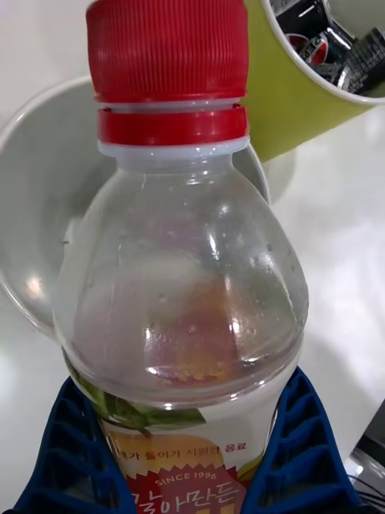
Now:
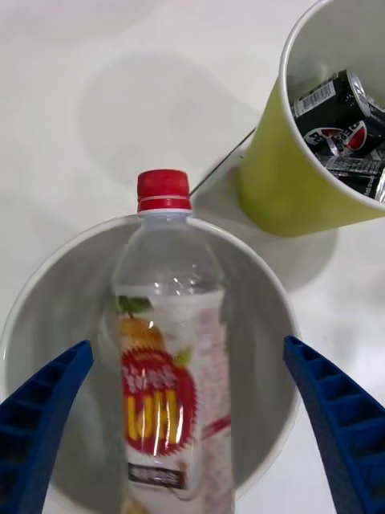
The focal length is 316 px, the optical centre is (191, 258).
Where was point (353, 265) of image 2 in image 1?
[307, 192]
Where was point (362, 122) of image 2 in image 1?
[324, 34]
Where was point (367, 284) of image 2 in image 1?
[319, 210]
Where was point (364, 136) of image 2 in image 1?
[325, 50]
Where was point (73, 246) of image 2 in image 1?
[53, 94]
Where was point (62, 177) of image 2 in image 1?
[21, 81]
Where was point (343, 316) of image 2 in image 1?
[297, 238]
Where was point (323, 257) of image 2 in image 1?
[281, 183]
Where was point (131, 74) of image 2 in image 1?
out of view
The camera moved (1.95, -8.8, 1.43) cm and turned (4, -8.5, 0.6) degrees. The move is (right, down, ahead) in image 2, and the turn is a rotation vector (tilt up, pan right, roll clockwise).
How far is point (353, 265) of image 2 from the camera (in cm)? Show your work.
Match in image 1: (307, 192)
Lens distortion: small
Without the rotation = (307, 192) rotated by (-4, 8.5, -0.6) degrees = (361, 210)
Shift in y = 210 − 265 = -55 px
Pixels from centre = 210 − 258 = -48 px
Depth = (focal length × move down − pixels from centre × move ahead) ÷ shift = (316 × (-8.8) − (-48) × 1.43) ÷ (-55) = (-2780.8 − (-68.64)) ÷ (-55) = -2712.16 ÷ (-55) = 49.3 cm
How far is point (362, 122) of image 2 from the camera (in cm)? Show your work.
Match in image 1: (324, 34)
Lens distortion: small
Without the rotation = (324, 34) rotated by (-4, 8.5, -0.6) degrees = (373, 49)
Shift in y = 49 − 122 = -73 px
Pixels from centre = 49 − 258 = -209 px
Depth = (focal length × move down − pixels from centre × move ahead) ÷ shift = (316 × (-8.8) − (-209) × 1.43) ÷ (-73) = (-2780.8 − (-298.87)) ÷ (-73) = -2481.93 ÷ (-73) = 34.0 cm
